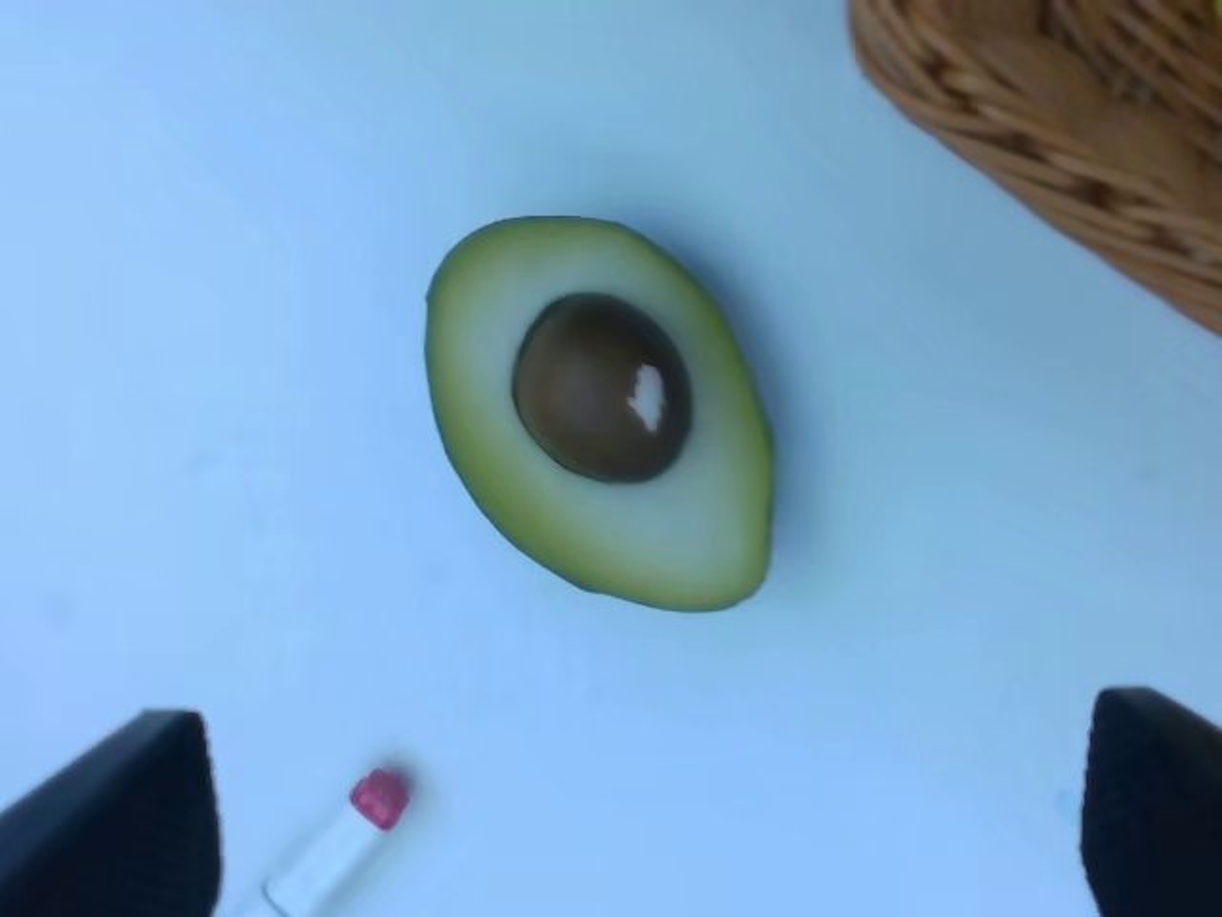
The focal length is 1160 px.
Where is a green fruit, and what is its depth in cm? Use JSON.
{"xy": [604, 425], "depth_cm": 24.0}
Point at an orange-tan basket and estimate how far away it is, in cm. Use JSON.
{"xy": [1104, 157], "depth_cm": 20.7}
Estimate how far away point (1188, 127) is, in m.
0.25
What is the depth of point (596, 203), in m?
0.28
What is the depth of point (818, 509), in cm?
28.4
